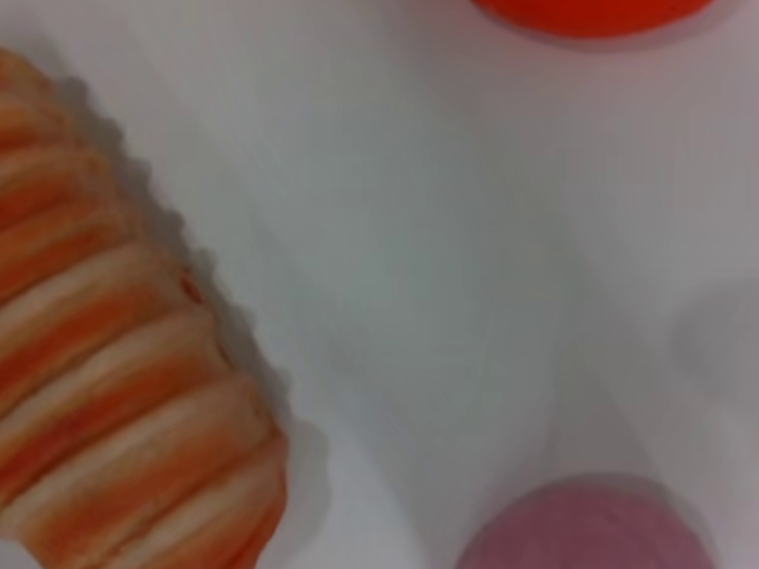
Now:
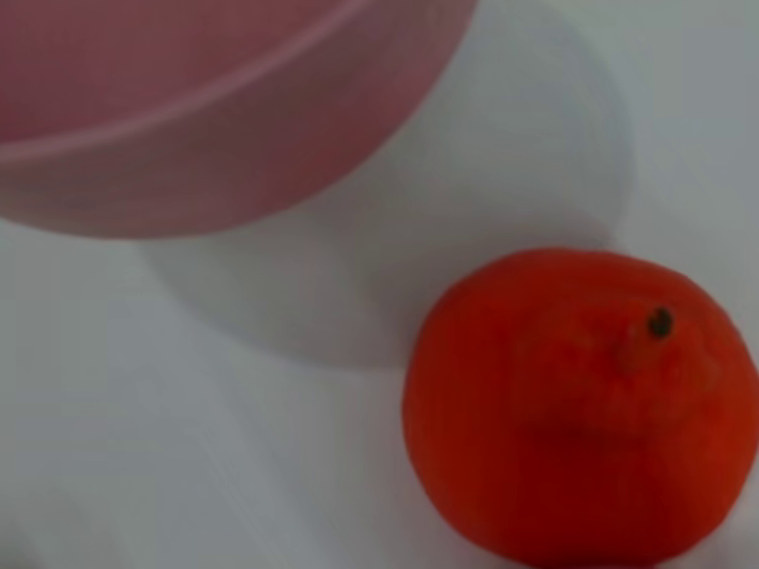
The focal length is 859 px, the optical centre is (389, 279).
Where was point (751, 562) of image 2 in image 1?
[742, 58]
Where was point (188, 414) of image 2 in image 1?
out of view
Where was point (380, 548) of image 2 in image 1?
[385, 43]
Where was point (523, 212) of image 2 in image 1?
out of view
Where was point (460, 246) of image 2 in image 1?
out of view
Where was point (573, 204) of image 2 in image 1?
out of view
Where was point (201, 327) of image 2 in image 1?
out of view
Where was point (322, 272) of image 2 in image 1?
out of view
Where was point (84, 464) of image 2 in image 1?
out of view
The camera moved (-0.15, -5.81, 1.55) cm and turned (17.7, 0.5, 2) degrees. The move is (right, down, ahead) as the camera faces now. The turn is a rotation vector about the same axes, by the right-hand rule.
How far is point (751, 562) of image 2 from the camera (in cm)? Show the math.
Match in image 1: (742, 58)
Lens distortion: small
Corrected for the turn = (742, 58) rotated by (-17.7, -0.5, -2) degrees = (719, 317)
Parallax in y = 317 − 562 = -245 px
Pixels from centre = 317 − 279 = 38 px
Depth = (focal length × move down − pixels from centre × move ahead) ÷ parallax = (859 × (-5.81) − 38 × 1.55) ÷ (-245) = (-4990.79 − 58.9) ÷ (-245) = -5049.69 ÷ (-245) = 20.6 cm
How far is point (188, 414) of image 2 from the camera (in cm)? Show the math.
Match in image 1: out of view, so can't triangulate
Estimated depth ≈ 23.5 cm
